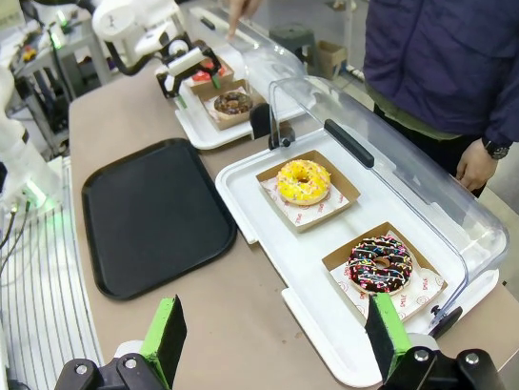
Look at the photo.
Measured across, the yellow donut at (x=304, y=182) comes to 89 millimetres.
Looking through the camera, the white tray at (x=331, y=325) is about 452 millimetres away.
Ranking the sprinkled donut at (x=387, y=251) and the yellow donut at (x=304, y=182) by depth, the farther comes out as the yellow donut.
